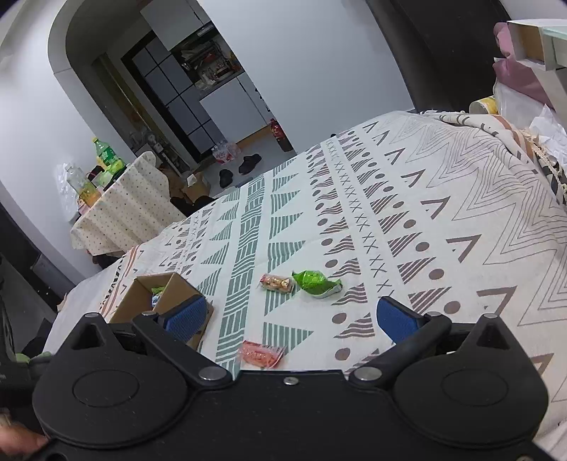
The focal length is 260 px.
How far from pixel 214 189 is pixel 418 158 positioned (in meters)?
2.10

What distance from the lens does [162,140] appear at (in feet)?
9.93

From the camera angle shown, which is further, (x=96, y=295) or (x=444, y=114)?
(x=96, y=295)

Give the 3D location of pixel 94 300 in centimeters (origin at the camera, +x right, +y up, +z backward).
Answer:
(-77.8, -26.6, -80.9)

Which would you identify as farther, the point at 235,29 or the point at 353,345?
the point at 235,29

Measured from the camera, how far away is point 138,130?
2823 mm

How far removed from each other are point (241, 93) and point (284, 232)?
2483 millimetres

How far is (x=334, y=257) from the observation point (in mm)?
368

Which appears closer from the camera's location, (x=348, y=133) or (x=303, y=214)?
(x=303, y=214)

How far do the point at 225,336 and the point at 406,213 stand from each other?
0.32 meters

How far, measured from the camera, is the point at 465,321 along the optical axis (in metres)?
0.20

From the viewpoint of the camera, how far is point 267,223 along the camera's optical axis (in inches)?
20.99

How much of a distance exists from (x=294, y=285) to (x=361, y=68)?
143.1cm

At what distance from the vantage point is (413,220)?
328 millimetres

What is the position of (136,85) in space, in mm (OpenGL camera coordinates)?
(-2019, 1946, -2638)

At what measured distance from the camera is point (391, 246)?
0.33 meters

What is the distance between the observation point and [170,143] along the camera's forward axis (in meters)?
3.16

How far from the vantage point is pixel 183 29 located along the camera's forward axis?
199.8 centimetres

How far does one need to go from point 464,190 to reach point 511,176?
0.08m

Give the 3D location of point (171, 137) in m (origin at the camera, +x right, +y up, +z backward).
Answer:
(-1.606, 1.296, -3.151)

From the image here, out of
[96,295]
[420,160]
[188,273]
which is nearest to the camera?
[420,160]

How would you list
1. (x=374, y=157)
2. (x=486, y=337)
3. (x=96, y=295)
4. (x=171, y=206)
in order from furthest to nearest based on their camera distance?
1. (x=171, y=206)
2. (x=96, y=295)
3. (x=374, y=157)
4. (x=486, y=337)

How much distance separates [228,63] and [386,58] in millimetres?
2036
